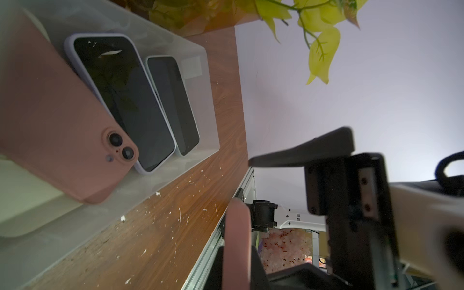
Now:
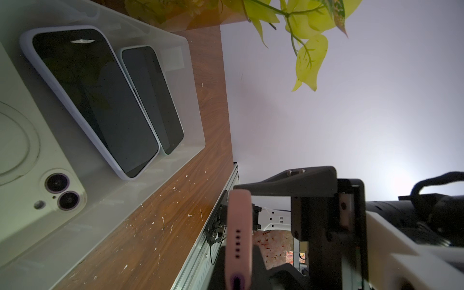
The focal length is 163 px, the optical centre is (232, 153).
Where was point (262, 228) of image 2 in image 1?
[279, 226]
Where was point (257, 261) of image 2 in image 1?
on the gripper
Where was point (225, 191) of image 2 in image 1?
[240, 189]
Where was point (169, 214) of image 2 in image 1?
[184, 207]
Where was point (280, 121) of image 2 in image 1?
[296, 119]
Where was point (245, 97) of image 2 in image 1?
[259, 95]
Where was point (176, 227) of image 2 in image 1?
[191, 221]
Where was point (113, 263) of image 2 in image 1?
[132, 247]
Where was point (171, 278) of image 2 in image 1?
[186, 269]
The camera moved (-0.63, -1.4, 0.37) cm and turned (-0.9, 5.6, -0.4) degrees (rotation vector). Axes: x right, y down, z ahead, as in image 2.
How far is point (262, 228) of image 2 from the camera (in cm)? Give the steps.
Match in image 1: (279, 226)
Lens distortion: small, but non-square pixels can throw off triangulation
Depth ≈ 47.7 cm
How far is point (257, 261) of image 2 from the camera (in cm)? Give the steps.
Match in image 1: it moves with the camera, so can't triangulate
Depth ≈ 7.7 cm
